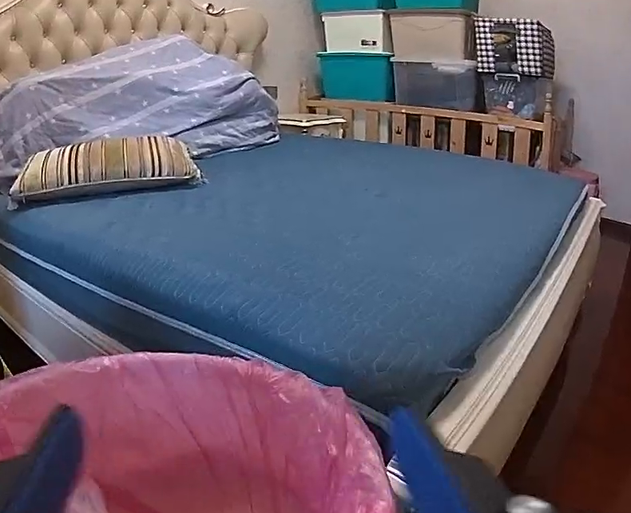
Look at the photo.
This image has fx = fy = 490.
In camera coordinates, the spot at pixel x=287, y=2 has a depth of 10.2 ft.
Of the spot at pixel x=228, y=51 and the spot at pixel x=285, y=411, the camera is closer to the spot at pixel x=285, y=411.
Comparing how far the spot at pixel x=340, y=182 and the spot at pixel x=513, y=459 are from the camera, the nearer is the spot at pixel x=513, y=459.
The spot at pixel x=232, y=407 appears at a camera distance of 0.9 ft.
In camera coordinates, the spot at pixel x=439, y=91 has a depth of 9.5 ft.
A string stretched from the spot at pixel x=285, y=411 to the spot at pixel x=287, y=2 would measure 11.2 ft.
